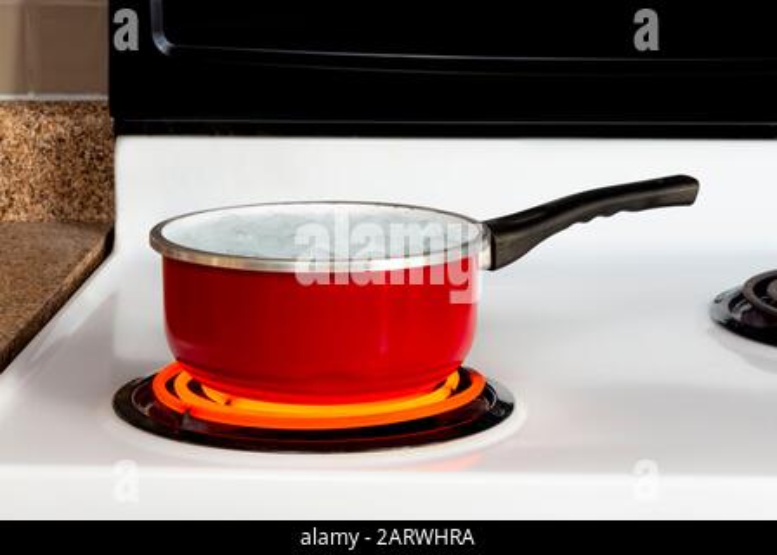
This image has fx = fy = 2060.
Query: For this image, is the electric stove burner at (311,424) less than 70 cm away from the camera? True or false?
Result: false
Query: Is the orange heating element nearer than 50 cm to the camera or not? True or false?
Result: false
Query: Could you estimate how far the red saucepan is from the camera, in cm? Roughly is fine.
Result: 117
